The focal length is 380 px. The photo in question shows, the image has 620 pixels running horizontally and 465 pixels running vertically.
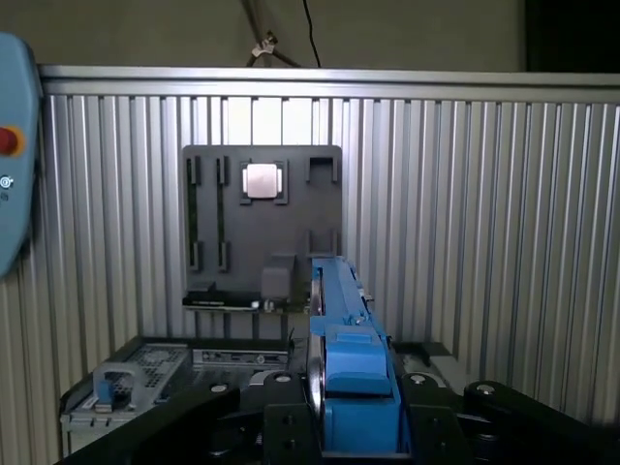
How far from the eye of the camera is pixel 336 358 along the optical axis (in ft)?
0.335

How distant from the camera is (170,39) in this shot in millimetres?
1234

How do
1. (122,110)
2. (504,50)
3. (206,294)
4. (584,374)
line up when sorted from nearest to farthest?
(206,294) → (122,110) → (584,374) → (504,50)

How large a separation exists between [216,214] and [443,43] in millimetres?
1136

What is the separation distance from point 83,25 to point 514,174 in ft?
4.598

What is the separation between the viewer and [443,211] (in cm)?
50.8

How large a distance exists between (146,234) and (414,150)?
373 mm

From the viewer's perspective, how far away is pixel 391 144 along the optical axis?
501 millimetres

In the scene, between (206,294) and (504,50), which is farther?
(504,50)

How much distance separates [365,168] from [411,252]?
12.9 cm

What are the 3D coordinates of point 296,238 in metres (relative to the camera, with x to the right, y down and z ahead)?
(-0.020, 0.005, 0.502)

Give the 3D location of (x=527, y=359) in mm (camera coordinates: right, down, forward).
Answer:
(305, 177, 531)

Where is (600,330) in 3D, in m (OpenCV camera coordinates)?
(0.406, 0.136, 0.529)

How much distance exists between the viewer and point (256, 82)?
488 mm

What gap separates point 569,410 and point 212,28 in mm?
1350

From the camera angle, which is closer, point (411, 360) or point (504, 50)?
point (411, 360)

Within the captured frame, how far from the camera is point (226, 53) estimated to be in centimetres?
123.5

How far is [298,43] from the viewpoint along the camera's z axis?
48.81 inches

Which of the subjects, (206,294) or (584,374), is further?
(584,374)

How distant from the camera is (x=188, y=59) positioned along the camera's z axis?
4.057 ft

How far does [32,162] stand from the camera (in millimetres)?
462

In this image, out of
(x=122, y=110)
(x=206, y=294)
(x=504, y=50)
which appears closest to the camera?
(x=206, y=294)

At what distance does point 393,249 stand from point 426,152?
0.444 ft
